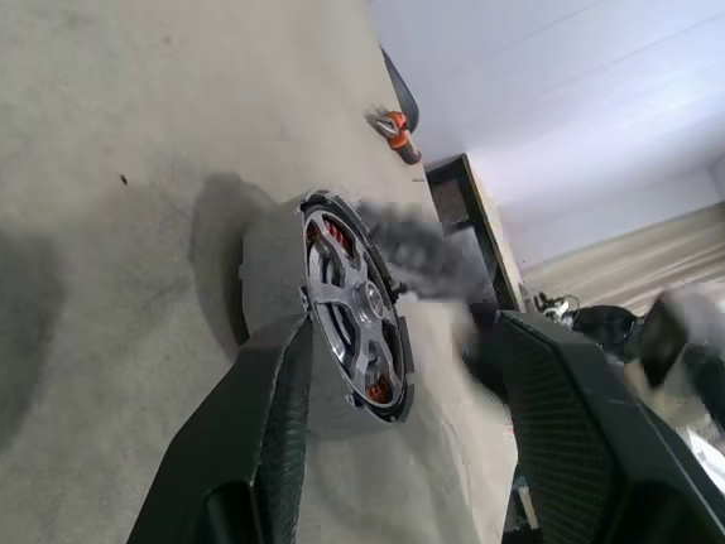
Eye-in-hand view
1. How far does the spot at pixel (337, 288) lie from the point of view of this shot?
16.6 cm
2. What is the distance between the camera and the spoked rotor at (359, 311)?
17.4 cm
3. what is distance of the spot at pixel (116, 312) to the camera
11.2 cm
